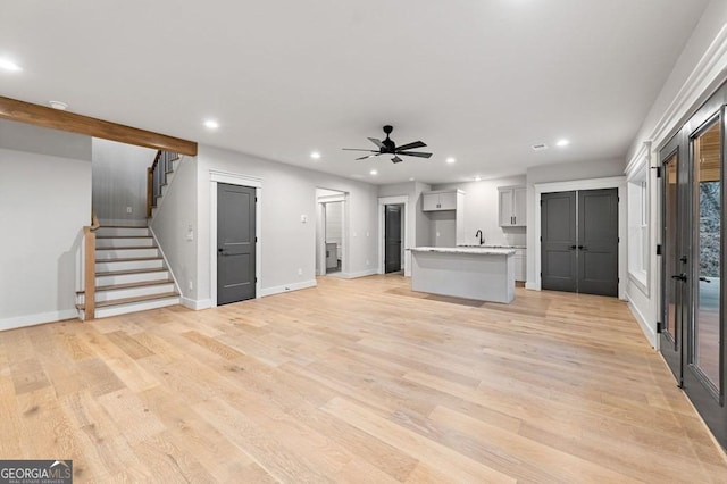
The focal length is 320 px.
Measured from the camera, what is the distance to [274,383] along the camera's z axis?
2.60 metres

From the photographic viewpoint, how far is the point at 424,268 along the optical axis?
6.32 meters

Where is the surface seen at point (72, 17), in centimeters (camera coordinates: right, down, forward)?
(-197, -151, 216)

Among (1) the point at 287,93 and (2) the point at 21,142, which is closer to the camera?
(1) the point at 287,93

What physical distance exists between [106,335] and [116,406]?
2009 mm

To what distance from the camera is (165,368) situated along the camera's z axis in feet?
9.40

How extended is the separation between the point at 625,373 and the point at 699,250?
48.1 inches

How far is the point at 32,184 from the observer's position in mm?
4207

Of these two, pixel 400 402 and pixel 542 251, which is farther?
pixel 542 251

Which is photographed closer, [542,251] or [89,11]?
[89,11]

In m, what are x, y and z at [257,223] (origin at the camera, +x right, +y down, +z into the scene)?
(-1.98, -0.35, 5.96)

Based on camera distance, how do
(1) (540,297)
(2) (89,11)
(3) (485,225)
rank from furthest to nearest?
(3) (485,225)
(1) (540,297)
(2) (89,11)

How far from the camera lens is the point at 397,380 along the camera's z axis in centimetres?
266

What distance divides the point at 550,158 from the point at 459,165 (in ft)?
5.45

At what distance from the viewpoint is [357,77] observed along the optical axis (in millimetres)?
2959

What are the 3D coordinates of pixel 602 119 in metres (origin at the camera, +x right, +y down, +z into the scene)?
(3.00, -1.53, 4.02)

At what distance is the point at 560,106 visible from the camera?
3.60 metres

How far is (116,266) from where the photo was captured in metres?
5.36

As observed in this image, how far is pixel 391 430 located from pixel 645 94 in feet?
13.3

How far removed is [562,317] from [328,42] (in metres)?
4.58

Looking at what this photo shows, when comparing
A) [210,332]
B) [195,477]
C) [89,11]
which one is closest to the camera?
[195,477]

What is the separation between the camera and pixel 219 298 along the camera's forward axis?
5383 millimetres

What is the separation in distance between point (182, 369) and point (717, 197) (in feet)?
13.6
